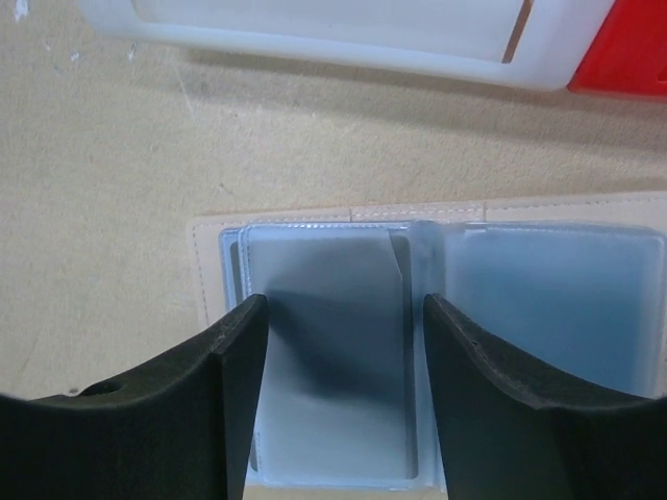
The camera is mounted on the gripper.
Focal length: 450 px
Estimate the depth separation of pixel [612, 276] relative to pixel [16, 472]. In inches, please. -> 3.7 inches
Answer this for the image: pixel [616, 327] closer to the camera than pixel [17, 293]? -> yes
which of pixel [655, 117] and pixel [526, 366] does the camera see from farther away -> pixel [655, 117]
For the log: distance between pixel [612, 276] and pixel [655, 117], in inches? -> 1.9 inches
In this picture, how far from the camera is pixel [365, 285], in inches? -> 5.5 inches
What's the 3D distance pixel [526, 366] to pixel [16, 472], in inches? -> 3.2 inches
